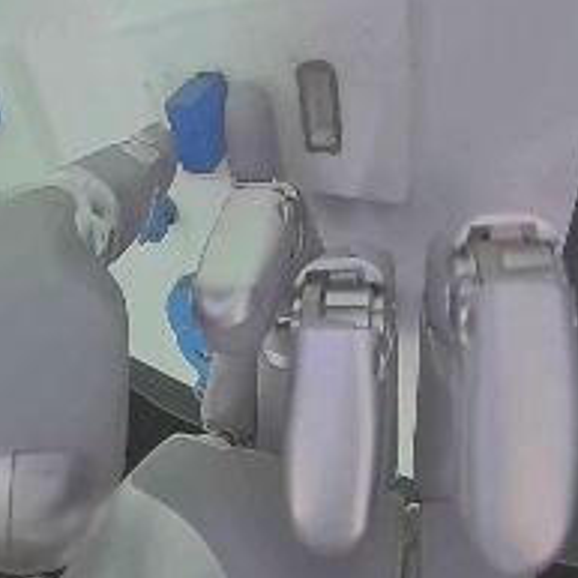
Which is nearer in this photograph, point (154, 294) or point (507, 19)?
point (507, 19)

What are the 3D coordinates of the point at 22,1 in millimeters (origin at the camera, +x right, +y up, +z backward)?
(-118, 105, -137)

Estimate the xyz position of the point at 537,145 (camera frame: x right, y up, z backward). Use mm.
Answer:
(72, 29, -105)

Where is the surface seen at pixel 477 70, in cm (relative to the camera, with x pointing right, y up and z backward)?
(5.3, 4.4, -9.9)

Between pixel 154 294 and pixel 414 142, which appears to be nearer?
pixel 414 142

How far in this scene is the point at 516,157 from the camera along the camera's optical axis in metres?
0.11

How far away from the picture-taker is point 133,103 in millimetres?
149

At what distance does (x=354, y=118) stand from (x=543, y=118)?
54mm

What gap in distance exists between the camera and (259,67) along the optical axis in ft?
0.38

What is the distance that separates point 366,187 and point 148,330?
0.673 feet

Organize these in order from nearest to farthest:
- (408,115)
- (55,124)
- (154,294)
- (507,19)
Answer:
(507,19), (408,115), (55,124), (154,294)

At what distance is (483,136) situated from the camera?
11.0 cm

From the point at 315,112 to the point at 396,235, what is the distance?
0.05 metres

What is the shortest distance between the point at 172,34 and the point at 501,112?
104 millimetres

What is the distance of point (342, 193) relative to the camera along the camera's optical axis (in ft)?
0.43

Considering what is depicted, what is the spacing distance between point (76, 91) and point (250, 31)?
102 mm

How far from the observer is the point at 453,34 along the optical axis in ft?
0.31

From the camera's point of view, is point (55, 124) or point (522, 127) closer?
point (522, 127)

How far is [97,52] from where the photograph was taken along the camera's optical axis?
0.14 metres

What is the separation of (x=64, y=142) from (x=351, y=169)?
0.15m

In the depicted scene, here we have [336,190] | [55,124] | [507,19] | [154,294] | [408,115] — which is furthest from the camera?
[154,294]

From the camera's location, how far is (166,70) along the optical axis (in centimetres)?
12.9

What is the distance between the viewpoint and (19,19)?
0.14 m
